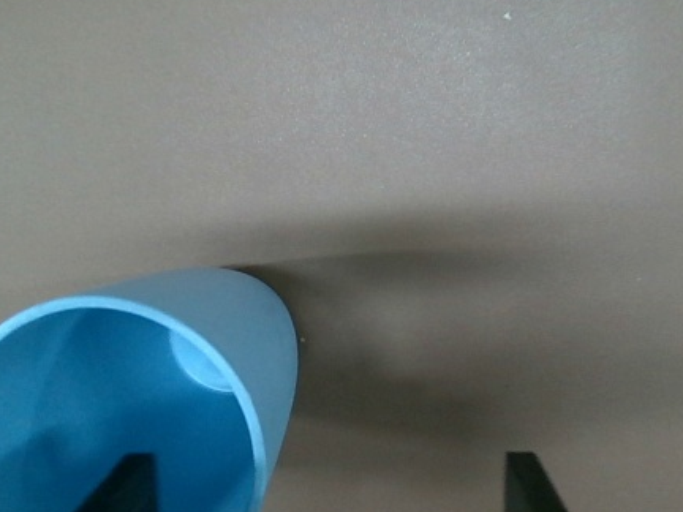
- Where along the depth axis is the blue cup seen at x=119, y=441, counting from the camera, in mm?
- 209 mm
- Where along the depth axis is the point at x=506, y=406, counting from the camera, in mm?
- 239 mm
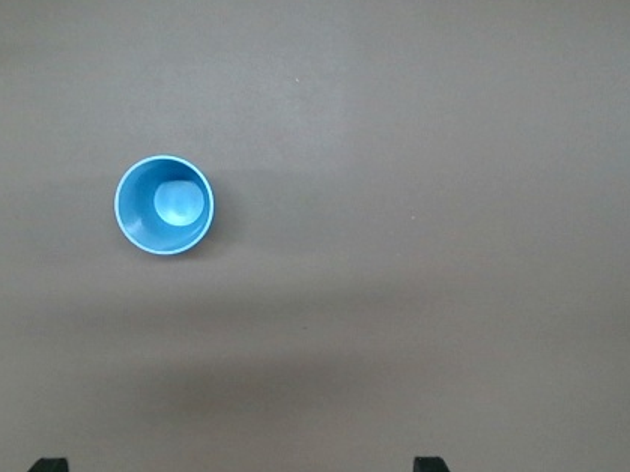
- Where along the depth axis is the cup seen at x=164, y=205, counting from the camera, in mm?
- 548 mm
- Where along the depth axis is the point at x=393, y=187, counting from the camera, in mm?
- 583 mm
